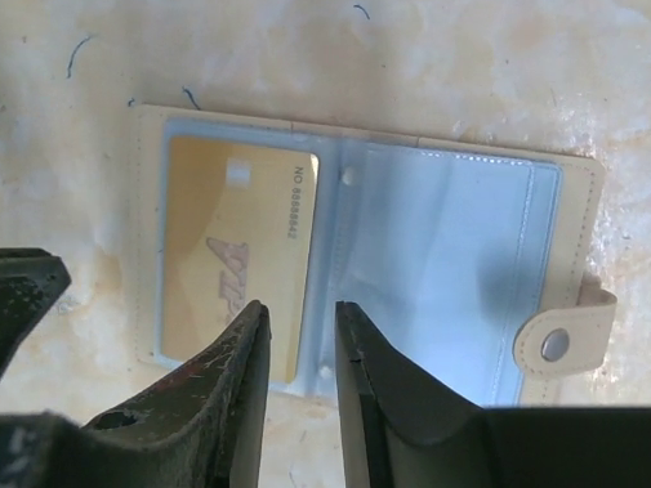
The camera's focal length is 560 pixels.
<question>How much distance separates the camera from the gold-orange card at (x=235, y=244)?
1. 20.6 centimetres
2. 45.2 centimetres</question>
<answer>1</answer>
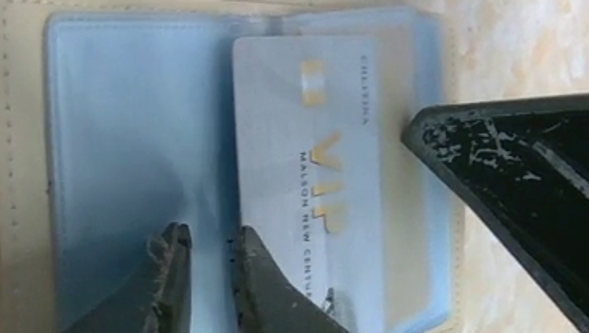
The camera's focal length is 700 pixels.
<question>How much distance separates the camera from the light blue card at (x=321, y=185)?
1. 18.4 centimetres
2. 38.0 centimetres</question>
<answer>1</answer>
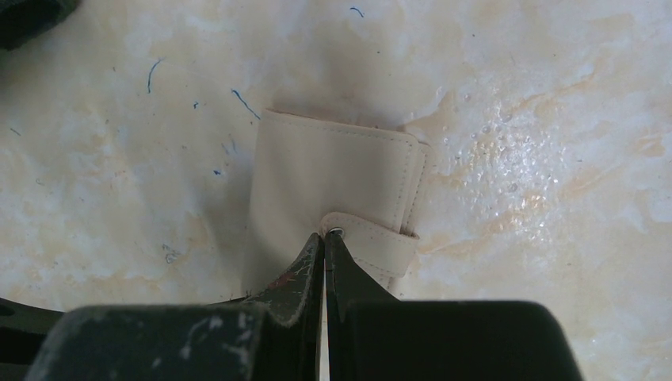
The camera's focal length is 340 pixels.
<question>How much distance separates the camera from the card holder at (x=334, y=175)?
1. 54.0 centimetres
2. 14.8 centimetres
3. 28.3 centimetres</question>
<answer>2</answer>
